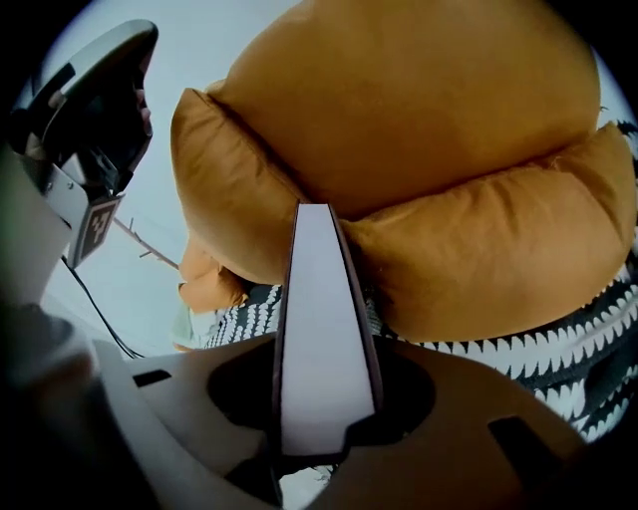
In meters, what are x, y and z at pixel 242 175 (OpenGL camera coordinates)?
(-0.083, 0.085, -0.141)

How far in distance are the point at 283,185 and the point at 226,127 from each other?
9.1 centimetres

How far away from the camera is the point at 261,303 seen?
18.29 inches

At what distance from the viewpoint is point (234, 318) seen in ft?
1.651

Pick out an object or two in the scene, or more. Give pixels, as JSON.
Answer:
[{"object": "book", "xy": [324, 320]}, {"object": "orange cushions", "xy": [420, 130]}]

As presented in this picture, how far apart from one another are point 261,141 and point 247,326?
51.1 cm

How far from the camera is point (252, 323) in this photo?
44.3 cm

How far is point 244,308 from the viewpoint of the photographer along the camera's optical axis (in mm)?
497

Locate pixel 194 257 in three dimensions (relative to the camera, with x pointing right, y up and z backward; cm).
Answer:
(-57.0, -1.4, -57.2)

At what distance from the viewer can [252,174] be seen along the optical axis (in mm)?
144

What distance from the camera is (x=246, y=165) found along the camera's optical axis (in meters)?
0.139

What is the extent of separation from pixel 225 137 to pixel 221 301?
1.871 feet

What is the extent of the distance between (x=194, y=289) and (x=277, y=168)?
0.675 meters

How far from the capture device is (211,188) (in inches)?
5.53

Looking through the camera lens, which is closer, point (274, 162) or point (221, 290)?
point (274, 162)

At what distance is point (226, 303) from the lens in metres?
0.512
